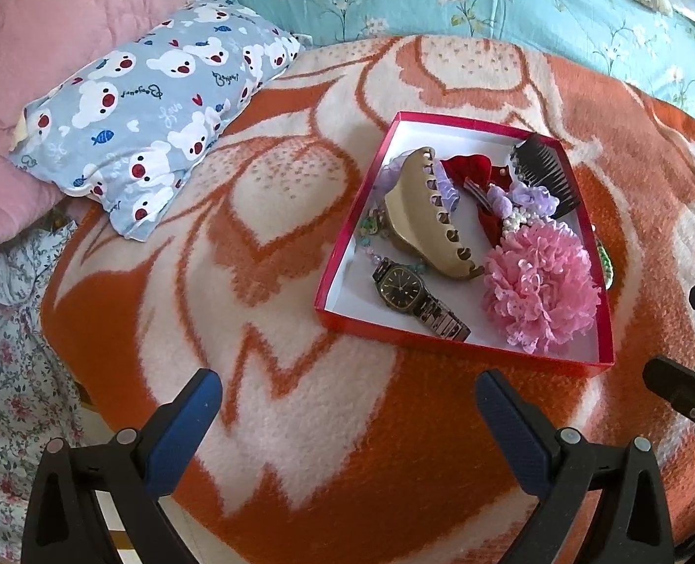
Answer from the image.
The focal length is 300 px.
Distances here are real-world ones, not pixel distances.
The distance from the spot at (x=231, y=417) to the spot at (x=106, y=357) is 0.176 m.
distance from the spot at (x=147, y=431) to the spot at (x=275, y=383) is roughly 0.129 m
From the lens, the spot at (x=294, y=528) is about 0.145 m away.
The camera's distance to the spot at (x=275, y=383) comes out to 0.190 m.
